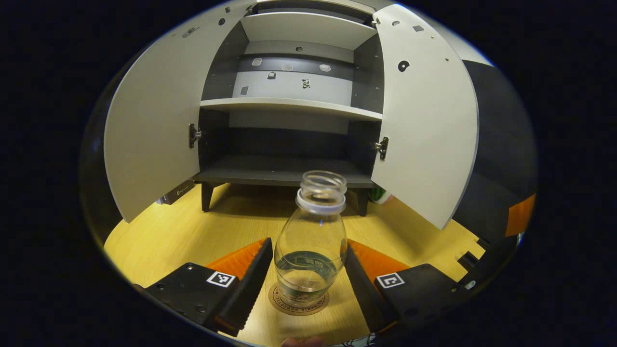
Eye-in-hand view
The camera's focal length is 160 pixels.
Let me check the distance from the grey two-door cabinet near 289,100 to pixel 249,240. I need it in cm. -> 35.3
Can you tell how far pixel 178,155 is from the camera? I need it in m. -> 0.216
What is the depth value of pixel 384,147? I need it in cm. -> 33.0
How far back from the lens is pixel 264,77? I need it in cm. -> 47.6
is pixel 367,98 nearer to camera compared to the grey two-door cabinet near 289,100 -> no
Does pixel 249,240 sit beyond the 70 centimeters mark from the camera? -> no
